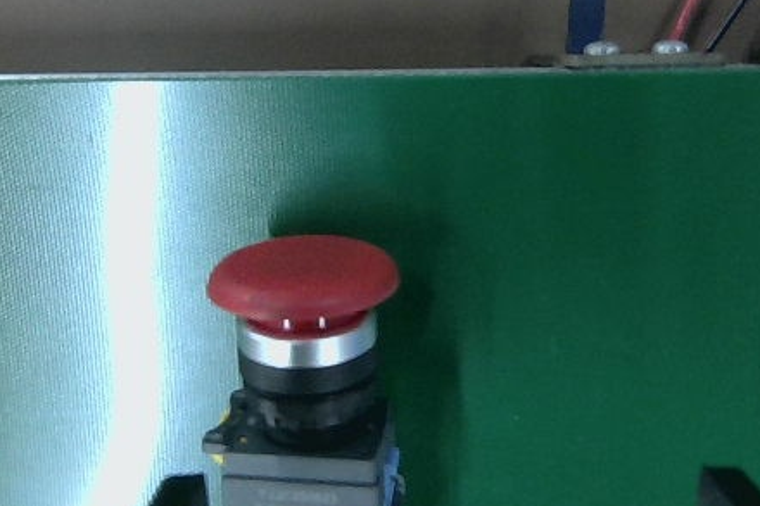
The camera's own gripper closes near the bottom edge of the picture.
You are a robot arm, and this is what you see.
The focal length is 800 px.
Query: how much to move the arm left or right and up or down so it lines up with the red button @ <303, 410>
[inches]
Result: 1.1 in to the left, 0.7 in up
